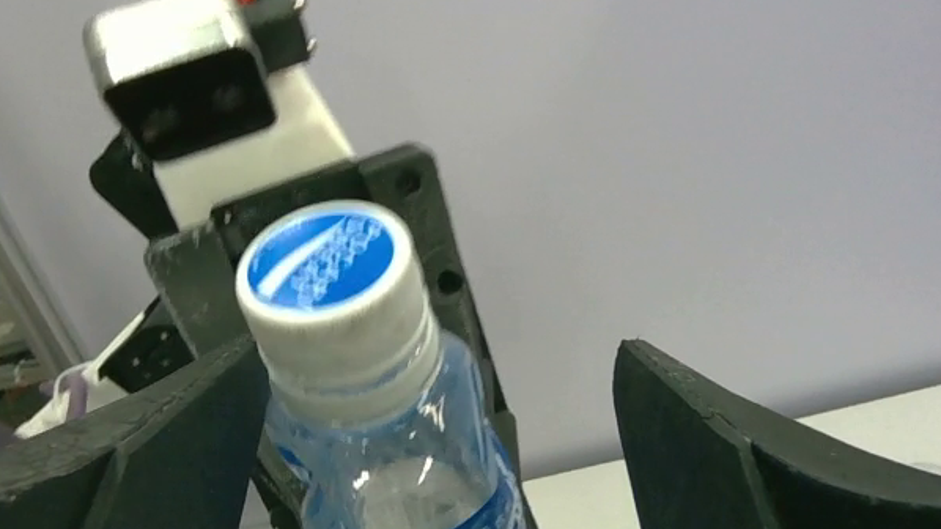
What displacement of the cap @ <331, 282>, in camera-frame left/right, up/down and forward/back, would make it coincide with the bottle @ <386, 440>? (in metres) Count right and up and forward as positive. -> 0.007, -0.030, 0.017
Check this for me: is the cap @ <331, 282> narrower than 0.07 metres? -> yes
